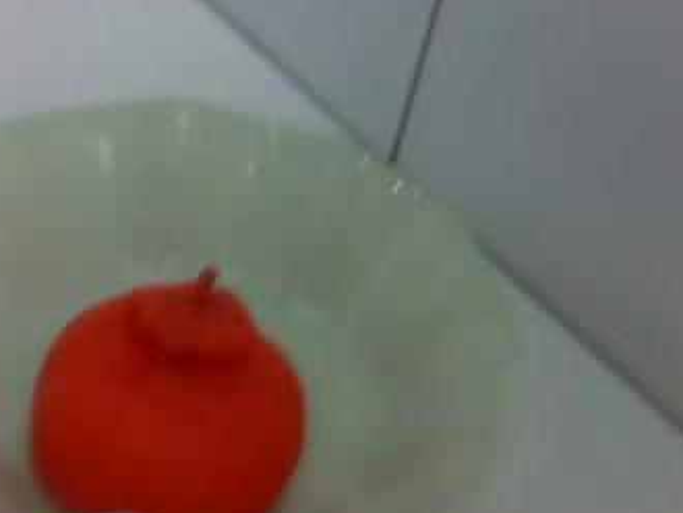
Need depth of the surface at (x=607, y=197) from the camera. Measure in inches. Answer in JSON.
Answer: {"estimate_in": 19.8}
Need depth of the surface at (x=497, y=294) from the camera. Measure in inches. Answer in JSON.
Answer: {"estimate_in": 18.3}
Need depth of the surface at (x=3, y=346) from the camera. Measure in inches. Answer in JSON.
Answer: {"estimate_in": 17.8}
